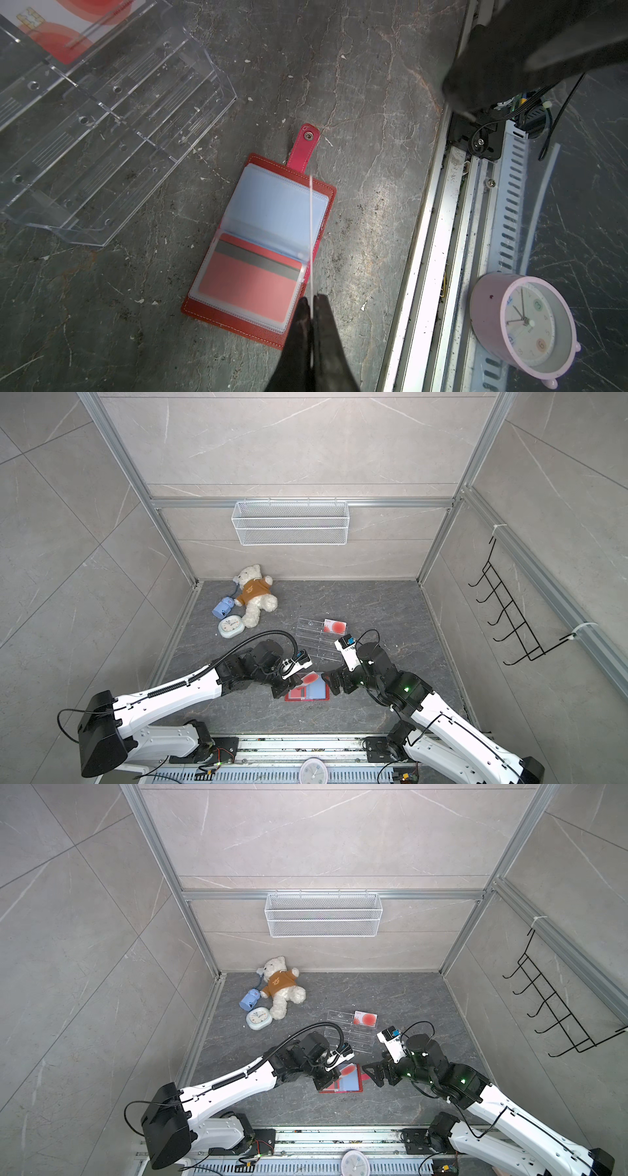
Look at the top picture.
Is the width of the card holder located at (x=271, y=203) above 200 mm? Nope.
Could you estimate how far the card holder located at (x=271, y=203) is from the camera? 231 mm.
